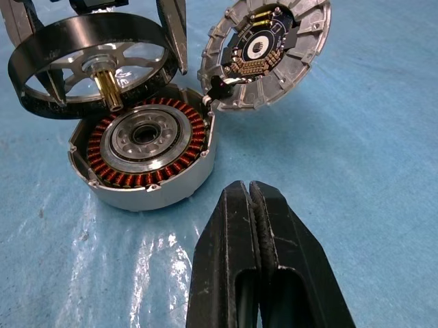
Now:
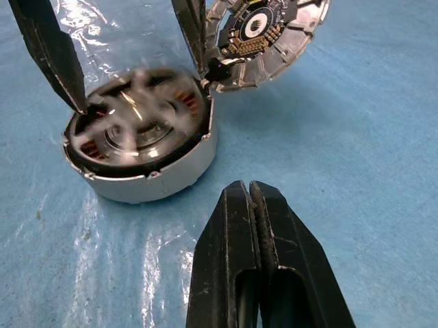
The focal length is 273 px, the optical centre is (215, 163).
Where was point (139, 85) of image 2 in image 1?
moved
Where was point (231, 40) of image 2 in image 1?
[234, 59]
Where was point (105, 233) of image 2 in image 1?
[101, 236]
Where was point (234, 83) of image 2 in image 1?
[234, 103]
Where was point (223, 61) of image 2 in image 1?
[225, 80]
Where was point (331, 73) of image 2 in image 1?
[331, 96]
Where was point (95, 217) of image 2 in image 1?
[94, 220]
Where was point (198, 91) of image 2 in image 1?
[200, 107]
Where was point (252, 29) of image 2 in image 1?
[254, 50]
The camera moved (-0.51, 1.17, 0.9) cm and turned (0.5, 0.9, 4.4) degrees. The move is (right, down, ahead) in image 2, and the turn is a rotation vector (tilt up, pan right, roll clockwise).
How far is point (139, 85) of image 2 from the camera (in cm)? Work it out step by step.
Match in image 1: it moved, so can't triangulate
Depth by eye ≈ 18.3 cm
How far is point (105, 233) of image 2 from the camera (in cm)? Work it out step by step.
Match in image 1: (101, 236)
Lens distortion: small
Without the rotation = (101, 236) rotated by (-0.5, -0.9, -4.4) degrees = (102, 248)
Shift in y = 248 − 233 = 15 px
Pixels from centre = 248 − 163 = 85 px
Depth = (focal length × move down − pixels from centre × move ahead) / shift = (273 × 1.17 − 85 × 0.9) / 15 = (319.41 − 76.5) / 15 = 242.91 / 15 = 16.2 cm
